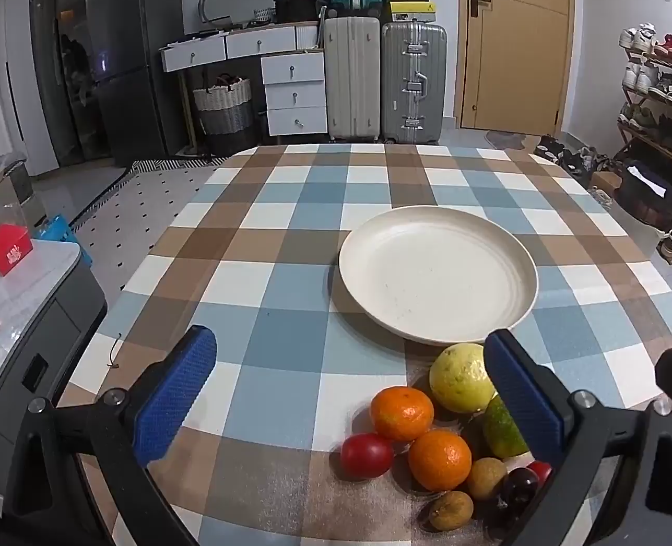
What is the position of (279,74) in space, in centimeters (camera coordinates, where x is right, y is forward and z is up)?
(-32.0, 147.3, 105.6)

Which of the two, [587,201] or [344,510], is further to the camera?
[587,201]

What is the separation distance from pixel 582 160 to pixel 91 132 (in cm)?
345.4

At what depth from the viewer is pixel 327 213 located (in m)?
0.417

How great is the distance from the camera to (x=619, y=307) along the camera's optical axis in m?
0.254

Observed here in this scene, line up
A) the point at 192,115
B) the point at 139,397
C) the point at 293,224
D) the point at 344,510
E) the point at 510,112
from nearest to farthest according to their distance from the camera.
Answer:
the point at 139,397 → the point at 344,510 → the point at 293,224 → the point at 192,115 → the point at 510,112

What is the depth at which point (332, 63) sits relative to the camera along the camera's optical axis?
1.419 metres

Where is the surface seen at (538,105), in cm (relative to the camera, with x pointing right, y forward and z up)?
(154.2, 183.5, 123.2)

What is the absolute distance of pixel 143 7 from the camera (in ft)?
3.674

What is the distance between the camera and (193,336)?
10.3cm

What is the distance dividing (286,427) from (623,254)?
0.470 meters

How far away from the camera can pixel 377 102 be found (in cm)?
154.9

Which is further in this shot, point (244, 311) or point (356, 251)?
point (356, 251)

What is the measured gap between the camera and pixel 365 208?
1.392 ft

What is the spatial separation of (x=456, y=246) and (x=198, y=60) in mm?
1793

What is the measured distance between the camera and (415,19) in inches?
51.12

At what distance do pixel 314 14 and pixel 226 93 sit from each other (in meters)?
0.663

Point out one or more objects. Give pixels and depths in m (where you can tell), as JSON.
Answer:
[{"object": "grey cabinet", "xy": [34, 327]}, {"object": "yellow-green fruit", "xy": [502, 428], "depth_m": 0.165}, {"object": "red tomato", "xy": [366, 454], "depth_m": 0.170}, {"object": "empty cream plate", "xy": [437, 274], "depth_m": 0.314}, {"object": "yellow fruit", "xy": [460, 379], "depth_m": 0.187}, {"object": "checked table", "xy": [274, 243], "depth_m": 0.372}]
